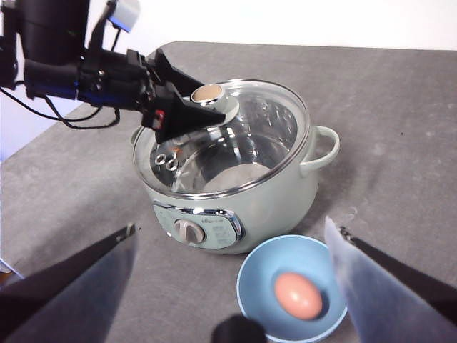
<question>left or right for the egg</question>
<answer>right</answer>
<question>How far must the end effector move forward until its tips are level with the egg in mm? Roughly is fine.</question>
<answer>161 mm</answer>
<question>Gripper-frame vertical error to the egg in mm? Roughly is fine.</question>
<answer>down 181 mm</answer>
